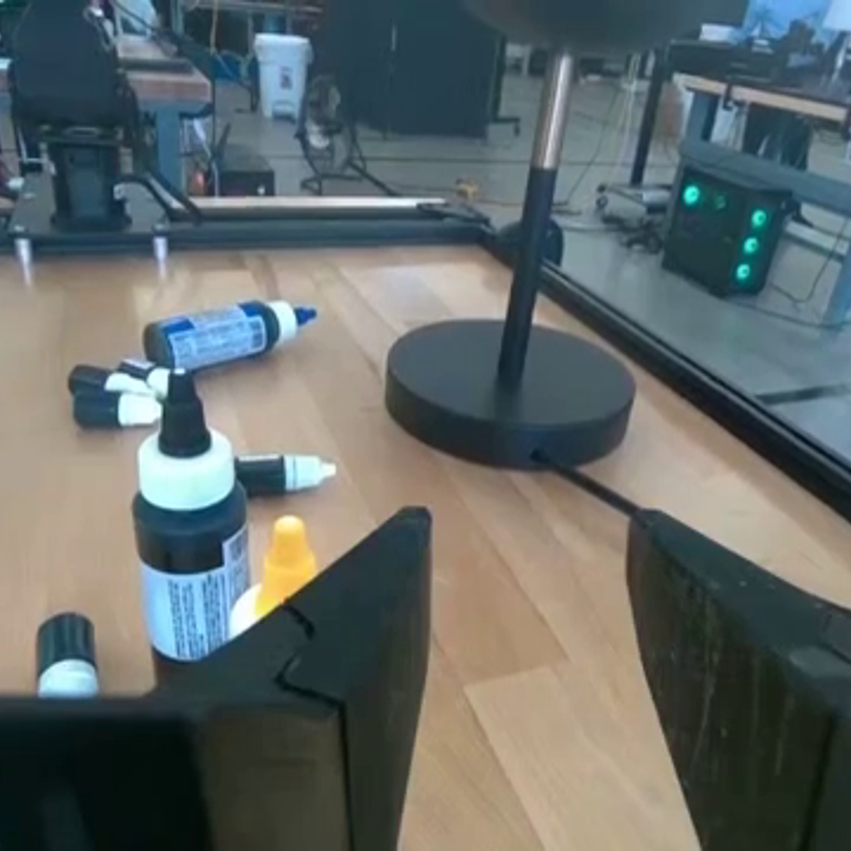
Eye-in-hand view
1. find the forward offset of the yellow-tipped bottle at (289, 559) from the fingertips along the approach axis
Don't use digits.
five centimetres
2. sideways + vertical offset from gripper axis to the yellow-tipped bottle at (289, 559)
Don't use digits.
left by five centimetres, down by three centimetres
